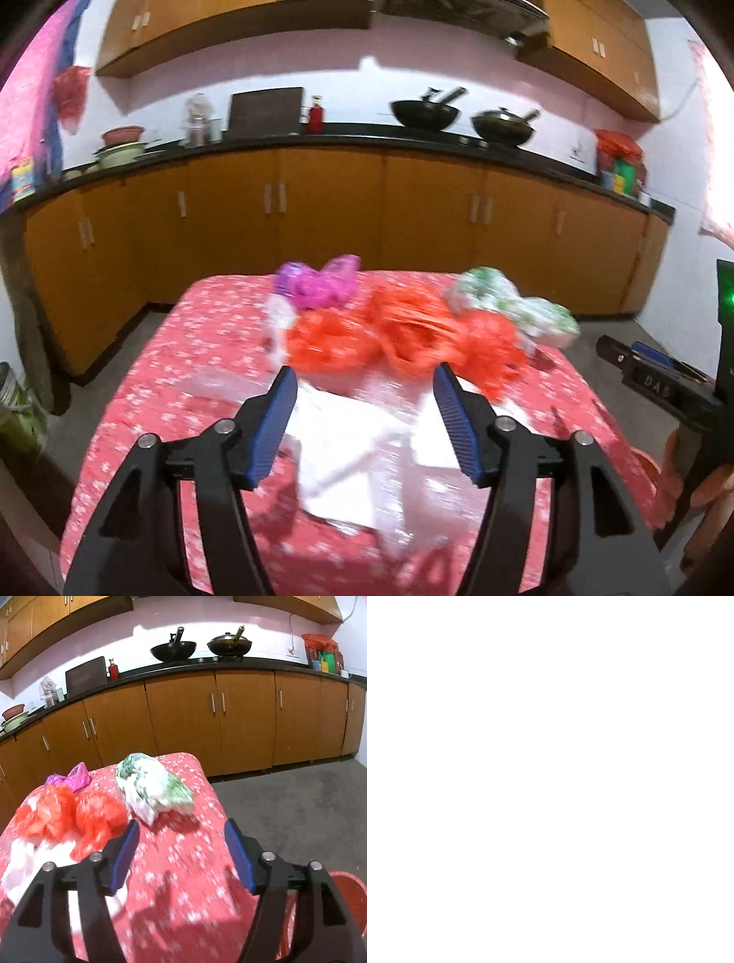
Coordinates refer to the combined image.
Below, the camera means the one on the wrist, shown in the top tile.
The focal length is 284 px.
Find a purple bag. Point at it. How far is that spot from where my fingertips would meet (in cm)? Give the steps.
Where the fingertips would meet: at (366, 372), depth ~ 13.1 cm
Purple bag: at (317, 282), depth ~ 37.9 cm
Forward = object depth - fingertip depth = 37.9 - 13.1 = 24.8 cm
Right of the fingertips ~ -6.6 cm
Down from the fingertips ~ -5.6 cm
Distance = sqrt(forward**2 + right**2 + down**2) = sqrt(24.8**2 + (-6.6)**2 + (-5.6)**2) = 26.3 cm
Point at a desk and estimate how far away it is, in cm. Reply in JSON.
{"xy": [151, 367], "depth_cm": 25.6}
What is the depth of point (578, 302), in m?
1.224
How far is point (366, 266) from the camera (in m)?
1.092
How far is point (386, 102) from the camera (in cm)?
125.4
